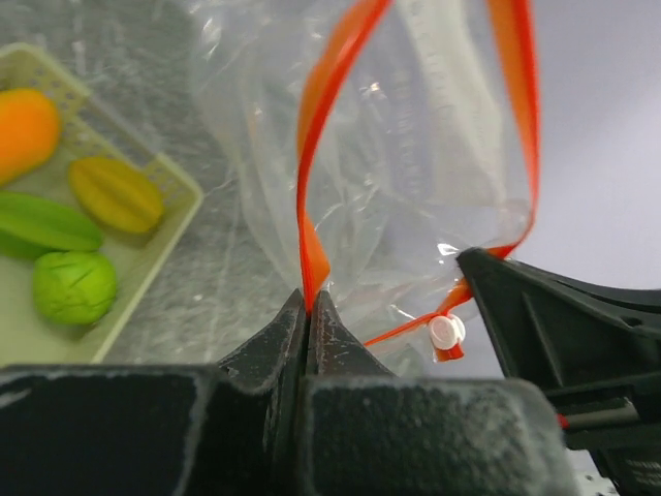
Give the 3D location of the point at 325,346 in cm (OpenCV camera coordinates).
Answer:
(-0.1, 2.2, 9.2)

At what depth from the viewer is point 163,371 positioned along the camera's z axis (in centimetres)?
3.5

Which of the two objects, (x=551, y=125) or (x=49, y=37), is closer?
(x=49, y=37)

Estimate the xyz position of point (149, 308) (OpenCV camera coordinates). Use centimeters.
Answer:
(-19.8, 6.4, 44.3)

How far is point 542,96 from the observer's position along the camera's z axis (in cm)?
74.8

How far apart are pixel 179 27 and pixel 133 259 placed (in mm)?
404

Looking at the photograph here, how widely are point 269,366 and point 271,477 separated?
0.065ft

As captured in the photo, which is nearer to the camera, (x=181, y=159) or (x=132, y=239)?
(x=132, y=239)

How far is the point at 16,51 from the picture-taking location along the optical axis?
0.348 m

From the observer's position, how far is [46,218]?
1.145 ft

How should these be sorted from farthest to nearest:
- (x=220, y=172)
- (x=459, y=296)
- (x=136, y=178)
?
(x=220, y=172)
(x=136, y=178)
(x=459, y=296)

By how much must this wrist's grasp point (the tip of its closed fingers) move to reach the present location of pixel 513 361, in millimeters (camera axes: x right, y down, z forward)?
(97, 40, 64)

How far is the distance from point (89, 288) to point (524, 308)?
0.335m

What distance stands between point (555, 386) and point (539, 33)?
0.788 m

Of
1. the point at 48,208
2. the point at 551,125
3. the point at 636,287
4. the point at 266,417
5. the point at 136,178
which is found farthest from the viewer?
the point at 551,125

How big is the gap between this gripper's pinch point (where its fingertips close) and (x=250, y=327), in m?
0.413

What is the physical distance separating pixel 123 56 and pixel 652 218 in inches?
32.16

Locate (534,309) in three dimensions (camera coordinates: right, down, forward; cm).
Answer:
(10.5, 3.0, 20.5)

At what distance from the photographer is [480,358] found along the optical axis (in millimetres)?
790

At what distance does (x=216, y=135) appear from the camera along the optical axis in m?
0.610

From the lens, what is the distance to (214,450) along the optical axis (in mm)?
42

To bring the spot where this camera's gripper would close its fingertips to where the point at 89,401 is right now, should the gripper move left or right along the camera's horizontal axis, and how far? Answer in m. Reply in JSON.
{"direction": "left", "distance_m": 0.021}

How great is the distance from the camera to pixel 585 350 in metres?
0.195

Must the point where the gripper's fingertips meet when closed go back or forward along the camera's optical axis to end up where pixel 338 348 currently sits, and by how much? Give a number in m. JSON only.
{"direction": "back", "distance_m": 0.058}

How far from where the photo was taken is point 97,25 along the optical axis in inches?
20.26

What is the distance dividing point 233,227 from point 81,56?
10.88 inches

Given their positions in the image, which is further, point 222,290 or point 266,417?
point 222,290
